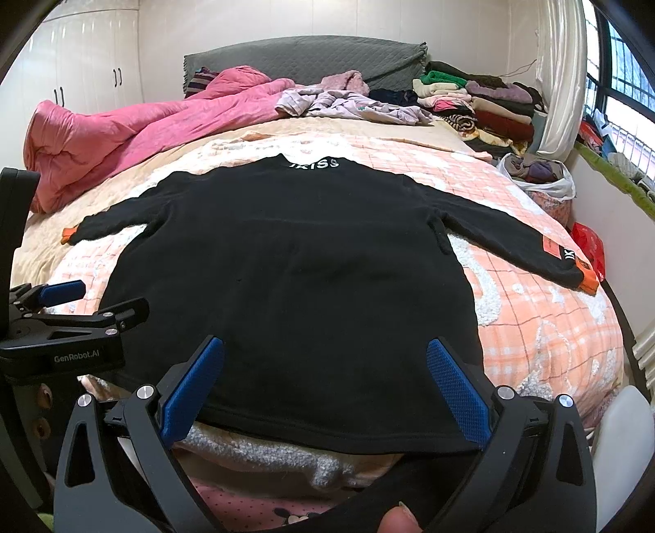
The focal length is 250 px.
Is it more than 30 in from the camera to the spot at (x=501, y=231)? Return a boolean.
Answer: False
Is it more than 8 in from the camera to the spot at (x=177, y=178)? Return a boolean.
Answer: True
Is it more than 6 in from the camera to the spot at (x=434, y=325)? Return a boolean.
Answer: True
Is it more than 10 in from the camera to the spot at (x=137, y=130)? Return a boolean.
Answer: True
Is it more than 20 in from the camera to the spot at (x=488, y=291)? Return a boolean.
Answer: False
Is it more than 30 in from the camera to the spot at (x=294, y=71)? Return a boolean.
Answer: True
